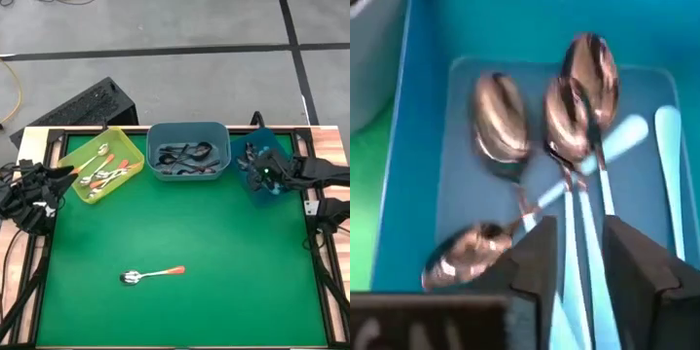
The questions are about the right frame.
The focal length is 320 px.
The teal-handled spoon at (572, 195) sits 94 mm from the gripper's fingertips.
